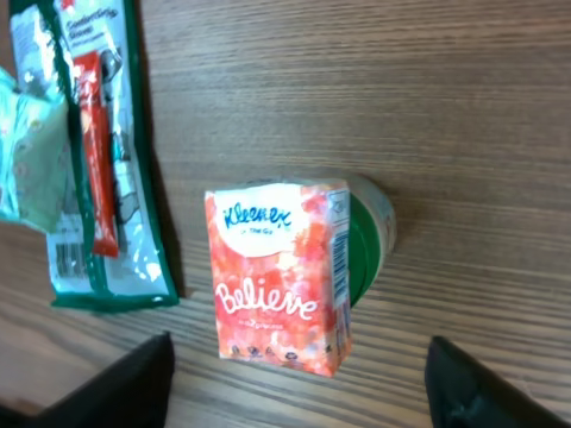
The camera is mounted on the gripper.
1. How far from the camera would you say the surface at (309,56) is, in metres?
about 0.24 m
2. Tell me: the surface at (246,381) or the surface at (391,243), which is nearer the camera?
the surface at (391,243)
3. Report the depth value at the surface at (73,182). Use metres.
about 0.33 m
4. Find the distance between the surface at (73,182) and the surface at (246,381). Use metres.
about 0.22 m
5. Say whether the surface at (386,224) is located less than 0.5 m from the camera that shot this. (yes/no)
yes
